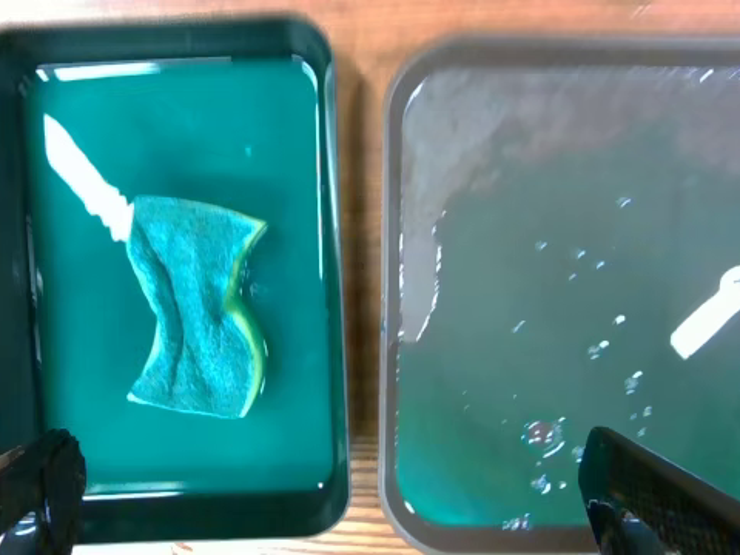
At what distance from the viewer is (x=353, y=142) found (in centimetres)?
29.1

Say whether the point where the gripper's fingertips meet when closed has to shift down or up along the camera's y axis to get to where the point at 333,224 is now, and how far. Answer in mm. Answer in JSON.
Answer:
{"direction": "up", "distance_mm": 63}

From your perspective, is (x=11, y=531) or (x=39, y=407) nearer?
(x=11, y=531)

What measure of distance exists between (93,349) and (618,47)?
1.139 feet

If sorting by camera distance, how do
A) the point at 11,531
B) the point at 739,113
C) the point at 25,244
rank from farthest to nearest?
the point at 739,113
the point at 25,244
the point at 11,531

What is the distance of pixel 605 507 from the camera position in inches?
3.67

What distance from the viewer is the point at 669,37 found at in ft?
0.952

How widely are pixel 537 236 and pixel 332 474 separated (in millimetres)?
184

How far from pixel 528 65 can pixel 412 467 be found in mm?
245

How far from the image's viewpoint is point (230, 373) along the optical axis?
25.7 cm

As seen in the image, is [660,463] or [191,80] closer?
[660,463]

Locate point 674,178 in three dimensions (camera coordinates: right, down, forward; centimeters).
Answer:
(17.9, -5.9, 30.7)

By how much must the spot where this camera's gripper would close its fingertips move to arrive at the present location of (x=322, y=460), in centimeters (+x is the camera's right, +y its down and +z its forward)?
(-2.0, 7.4, 19.9)

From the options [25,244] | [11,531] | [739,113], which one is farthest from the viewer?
[739,113]

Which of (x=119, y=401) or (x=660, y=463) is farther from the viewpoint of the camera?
(x=119, y=401)

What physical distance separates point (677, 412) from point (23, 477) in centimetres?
34.3

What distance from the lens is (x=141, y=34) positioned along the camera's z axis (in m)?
0.250

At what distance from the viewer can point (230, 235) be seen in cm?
25.6

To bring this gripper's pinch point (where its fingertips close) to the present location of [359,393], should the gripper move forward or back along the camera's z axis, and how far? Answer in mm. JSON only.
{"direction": "forward", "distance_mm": 203}

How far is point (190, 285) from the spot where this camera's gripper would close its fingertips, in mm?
184

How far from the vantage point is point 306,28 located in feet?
0.824

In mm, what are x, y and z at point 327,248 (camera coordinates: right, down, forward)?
(-25, -16, 289)

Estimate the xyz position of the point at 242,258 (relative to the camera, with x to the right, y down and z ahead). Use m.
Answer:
(-0.070, -0.011, 0.269)

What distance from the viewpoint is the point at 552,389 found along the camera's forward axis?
307 mm

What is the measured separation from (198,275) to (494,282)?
0.168 metres

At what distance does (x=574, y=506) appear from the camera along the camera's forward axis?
312 millimetres

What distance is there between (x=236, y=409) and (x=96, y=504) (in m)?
0.113
